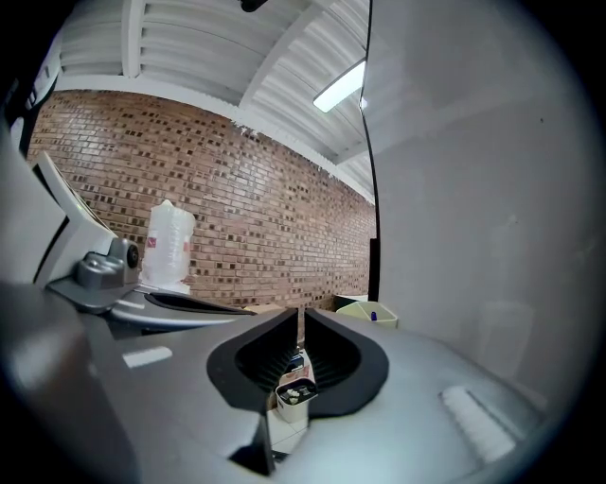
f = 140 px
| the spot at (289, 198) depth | 155.7 centimeters. |
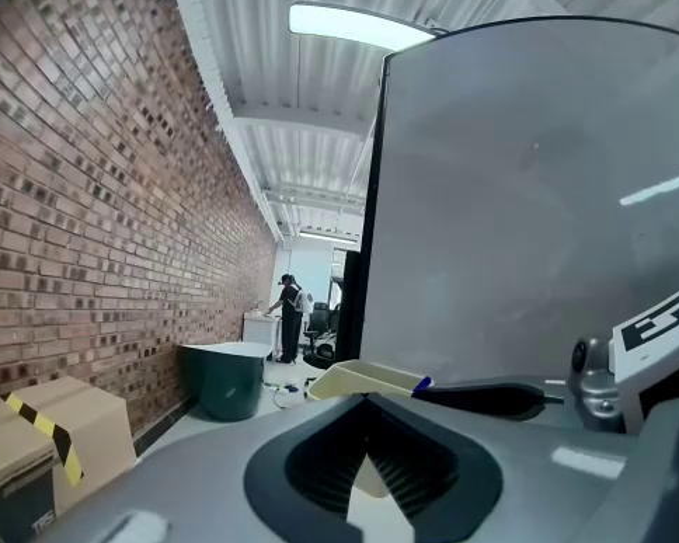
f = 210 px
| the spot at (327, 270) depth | 385.6 centimeters. |
